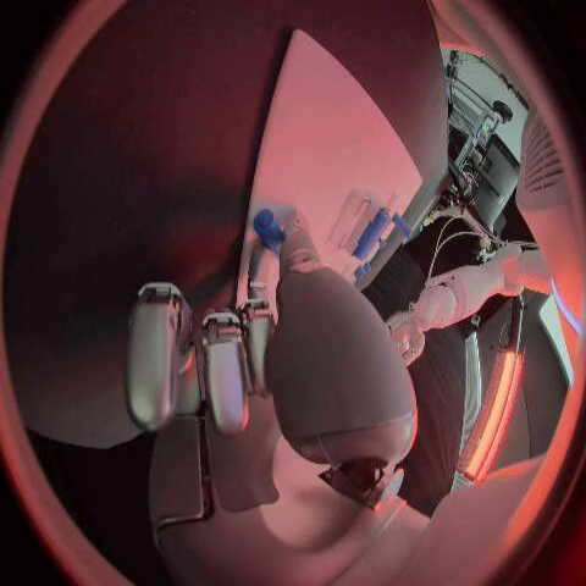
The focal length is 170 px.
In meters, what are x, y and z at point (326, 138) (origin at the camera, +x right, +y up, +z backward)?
(0.026, 0.083, -0.091)

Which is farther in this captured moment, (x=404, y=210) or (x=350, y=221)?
(x=404, y=210)

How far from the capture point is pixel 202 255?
0.098m

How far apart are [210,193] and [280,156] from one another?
44 mm

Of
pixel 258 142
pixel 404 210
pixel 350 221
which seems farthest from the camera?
pixel 404 210

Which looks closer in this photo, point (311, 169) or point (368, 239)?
point (311, 169)

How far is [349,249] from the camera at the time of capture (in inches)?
7.97

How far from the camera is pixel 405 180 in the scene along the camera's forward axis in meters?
0.205

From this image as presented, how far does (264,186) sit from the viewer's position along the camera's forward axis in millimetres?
93

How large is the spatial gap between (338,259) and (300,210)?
137 millimetres

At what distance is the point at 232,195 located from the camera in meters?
0.086

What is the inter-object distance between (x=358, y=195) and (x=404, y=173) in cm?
13.3

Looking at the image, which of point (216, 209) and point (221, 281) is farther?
point (221, 281)

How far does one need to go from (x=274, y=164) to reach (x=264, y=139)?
0.015 m

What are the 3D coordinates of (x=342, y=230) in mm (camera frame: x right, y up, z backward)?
(60, 56, -172)

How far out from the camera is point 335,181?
124 millimetres

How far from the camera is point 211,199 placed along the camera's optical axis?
0.079 m

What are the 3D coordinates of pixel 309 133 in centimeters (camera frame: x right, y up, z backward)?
(1.3, 7.8, -8.3)

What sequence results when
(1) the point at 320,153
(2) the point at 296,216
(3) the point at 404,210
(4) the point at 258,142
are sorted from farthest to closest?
(3) the point at 404,210
(2) the point at 296,216
(1) the point at 320,153
(4) the point at 258,142

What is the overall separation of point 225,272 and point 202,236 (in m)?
0.037

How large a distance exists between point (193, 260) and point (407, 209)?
17.43 inches

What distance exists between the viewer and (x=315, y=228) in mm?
156

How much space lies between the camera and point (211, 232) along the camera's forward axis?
0.093m
